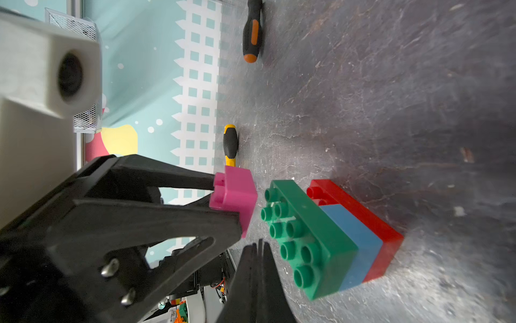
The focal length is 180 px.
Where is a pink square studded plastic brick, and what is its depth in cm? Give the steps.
Location: (235, 195)
Edge pixels: (210, 196), (255, 205)
Apparent size = sqrt((255 - 210)^2 + (205 - 196)^2) = 46 px
Real size ≈ 2.7 cm
Distance = focal length * real size / apparent size = 180 * 2.7 / 46 = 10.6 cm
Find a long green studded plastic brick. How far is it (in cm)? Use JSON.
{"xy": [318, 249], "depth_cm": 9.0}
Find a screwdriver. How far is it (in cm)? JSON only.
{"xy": [251, 38], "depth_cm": 29.0}
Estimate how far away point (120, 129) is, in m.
0.602
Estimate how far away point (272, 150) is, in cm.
25.7
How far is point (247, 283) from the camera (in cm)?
6.8
